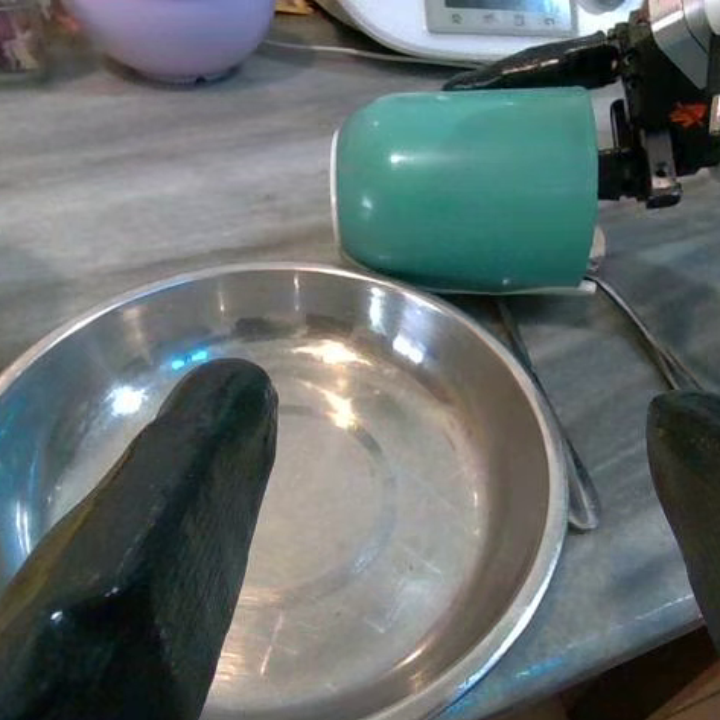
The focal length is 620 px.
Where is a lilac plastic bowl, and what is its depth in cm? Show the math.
Location: (180, 41)
Opposite edges: (93, 41), (261, 41)
Size in pixels = 261 - 93 = 168 px
Real size ≈ 10.3 cm
Distance from the camera = focal length · real size / size in pixels = 620 · 10.3 / 168 = 38.0 cm
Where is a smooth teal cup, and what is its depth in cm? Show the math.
Location: (465, 191)
Opposite edges: (332, 197), (597, 188)
Size in pixels = √((597 - 332)² + (197 - 188)²) = 265 px
Real size ≈ 9.9 cm
Distance from the camera = focal length · real size / size in pixels = 620 · 9.9 / 265 = 23.2 cm
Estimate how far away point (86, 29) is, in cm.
37.4
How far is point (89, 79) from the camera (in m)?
0.401
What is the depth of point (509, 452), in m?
0.195
